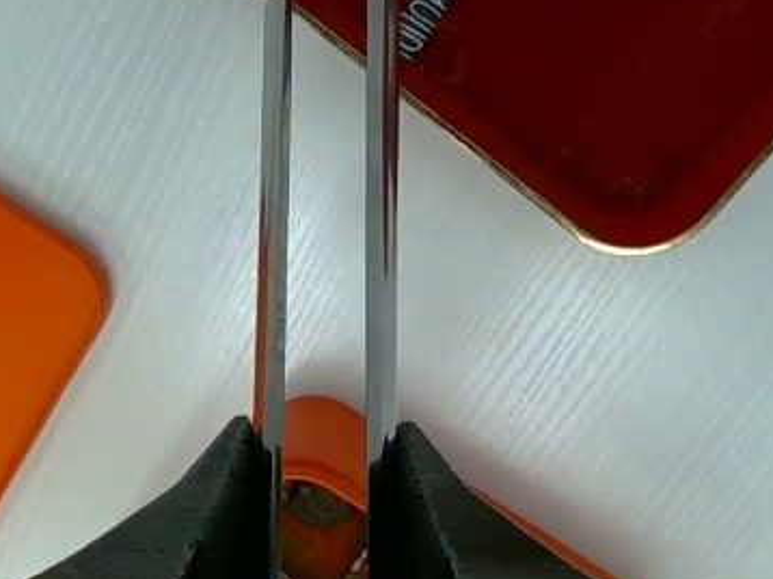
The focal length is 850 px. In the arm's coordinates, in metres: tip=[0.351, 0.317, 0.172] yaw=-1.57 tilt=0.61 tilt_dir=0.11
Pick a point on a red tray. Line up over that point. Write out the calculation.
Red tray: at (655, 7)
Where the gripper would land: (366, 267)
Error right in the picture ≈ 0.089 m
Error up in the picture ≈ 0.086 m
Picture right, in the arm's axes = (cos(yaw), sin(yaw)) = (cos(-1.57), sin(-1.57)) = (0.001, -1.000)
Picture up, in the arm's axes = (-sin(yaw), cos(yaw)) = (1.000, 0.001)
Move = error right * picture right + error up * picture up = 0.089 * (0.001, -1.000) + 0.086 * (1.000, 0.001) = (0.086, -0.089) m
New position = tip + move = (0.351, 0.317) + (0.086, -0.089) = (0.437, 0.228) m
Distance to move = sqrt(0.086^2 + (-0.089)^2) = 0.124 m
Lined up before moving (within 0.02 m)? 0.124 >= 0.02, so no
